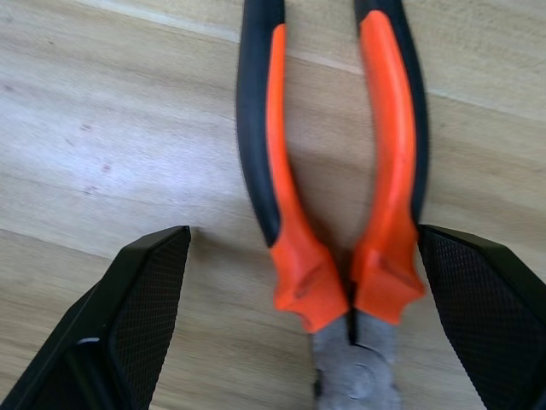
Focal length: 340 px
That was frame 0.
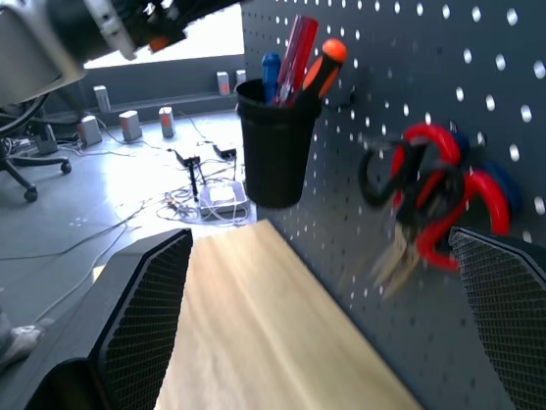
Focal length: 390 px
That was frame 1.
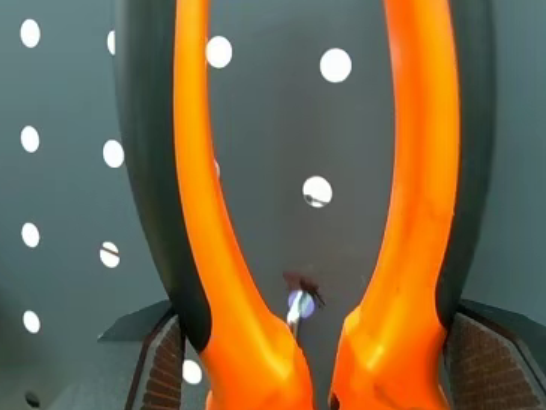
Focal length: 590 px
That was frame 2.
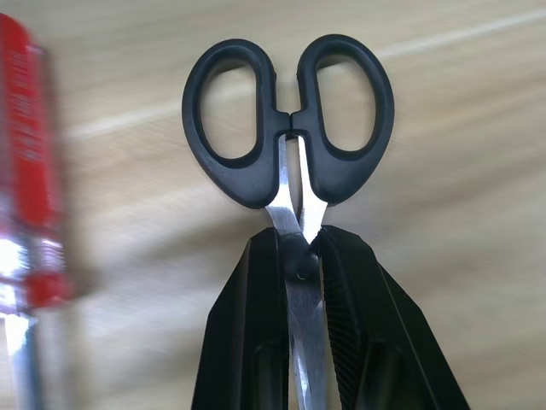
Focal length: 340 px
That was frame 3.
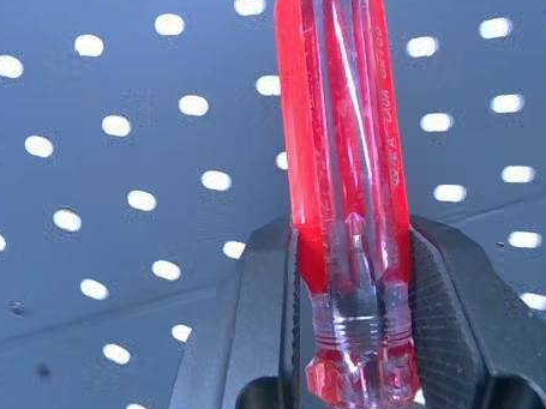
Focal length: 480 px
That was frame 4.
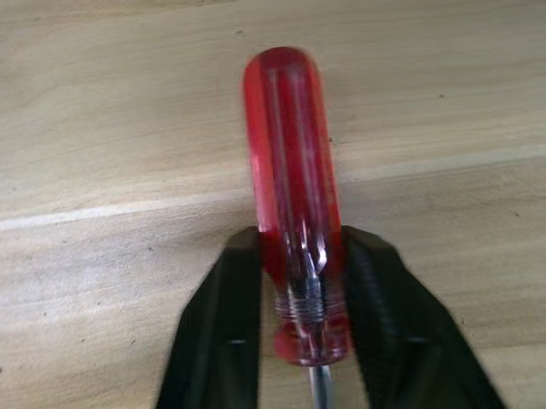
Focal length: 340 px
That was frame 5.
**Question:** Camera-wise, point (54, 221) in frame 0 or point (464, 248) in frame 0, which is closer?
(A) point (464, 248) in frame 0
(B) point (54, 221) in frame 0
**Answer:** (A)

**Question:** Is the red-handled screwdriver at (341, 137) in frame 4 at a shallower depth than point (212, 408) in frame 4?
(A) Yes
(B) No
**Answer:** (B)

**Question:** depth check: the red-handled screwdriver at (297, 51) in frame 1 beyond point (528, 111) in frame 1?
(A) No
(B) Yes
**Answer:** (B)

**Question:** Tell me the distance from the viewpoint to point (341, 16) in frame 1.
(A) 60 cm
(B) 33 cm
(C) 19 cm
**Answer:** (B)

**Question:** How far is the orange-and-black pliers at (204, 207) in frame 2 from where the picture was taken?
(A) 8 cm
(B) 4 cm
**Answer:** (A)

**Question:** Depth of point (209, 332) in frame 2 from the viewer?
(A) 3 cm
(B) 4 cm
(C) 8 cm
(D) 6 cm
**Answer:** (C)

